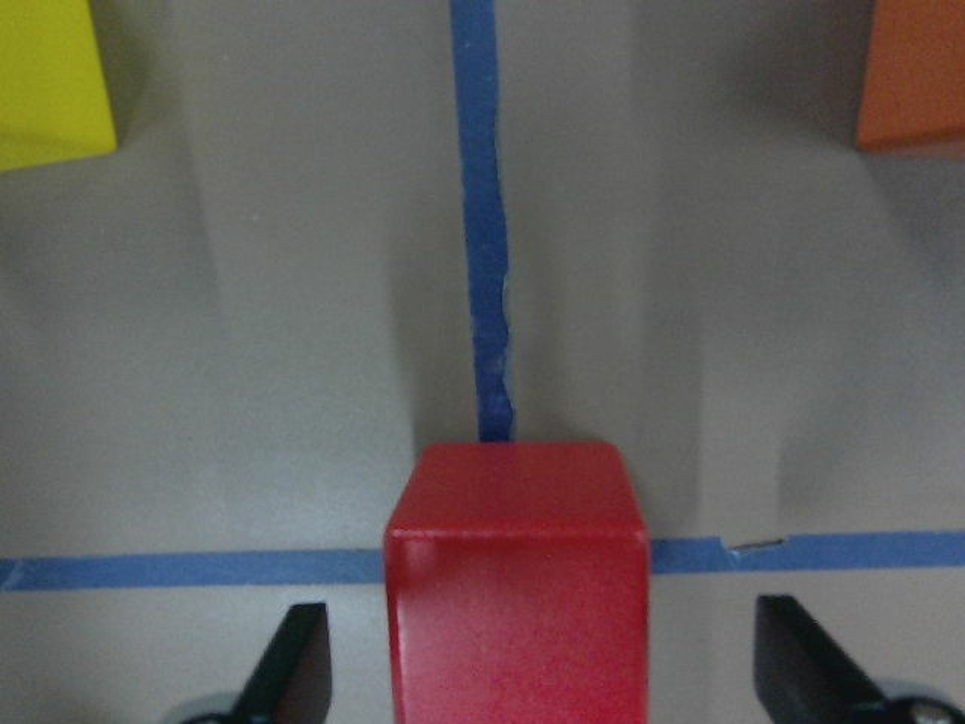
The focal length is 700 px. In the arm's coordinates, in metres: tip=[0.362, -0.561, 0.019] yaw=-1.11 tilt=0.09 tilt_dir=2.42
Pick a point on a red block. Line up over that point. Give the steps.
Red block: pixel (516, 579)
Spot straight below the gripper: (537, 614)
Gap right in the image ≈ -0.003 m
Gap up in the image ≈ 0.021 m
Image right, in the arm's axes = (cos(yaw), sin(yaw)) = (cos(-1.11), sin(-1.11)) = (0.445, -0.896)
Image up, in the arm's axes = (-sin(yaw), cos(yaw)) = (0.896, 0.445)
Move = gap right × image right + gap up × image up = -0.003 × (0.445, -0.896) + 0.021 × (0.896, 0.445) = (0.017, 0.012) m
New position = tip + move = (0.362, -0.561) + (0.017, 0.012) = (0.379, -0.549) m
Distance to move = √(0.017² + 0.012²) = 0.021 m
Lined up to begin with (within 0.02 m)? 0.021 ≥ 0.02, so no
